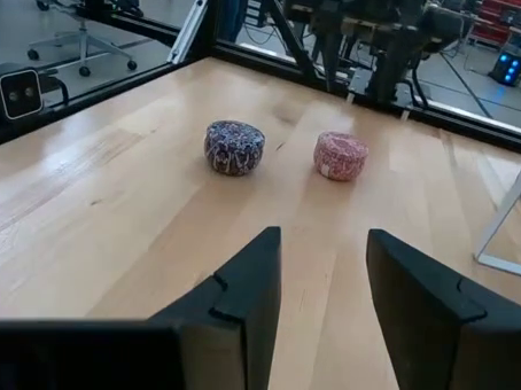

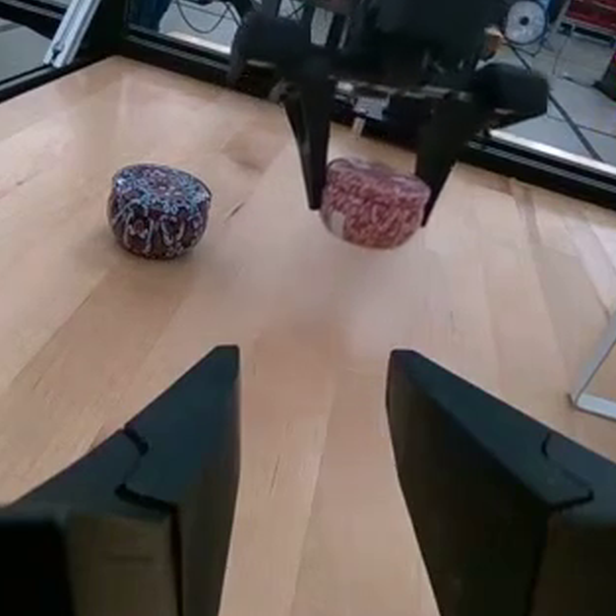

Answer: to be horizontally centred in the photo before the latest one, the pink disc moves left.
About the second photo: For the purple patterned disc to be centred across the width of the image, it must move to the right.
